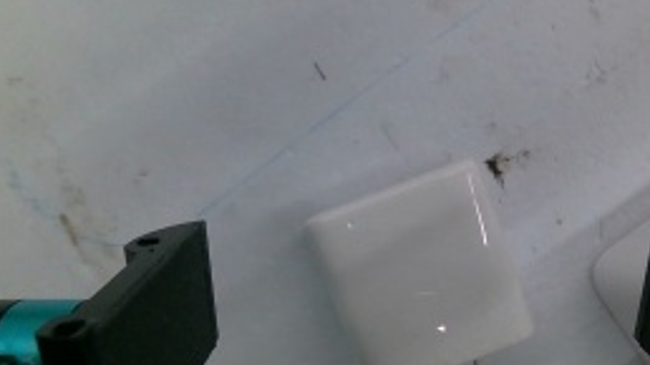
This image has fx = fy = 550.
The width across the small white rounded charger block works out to 4.5 centimeters.
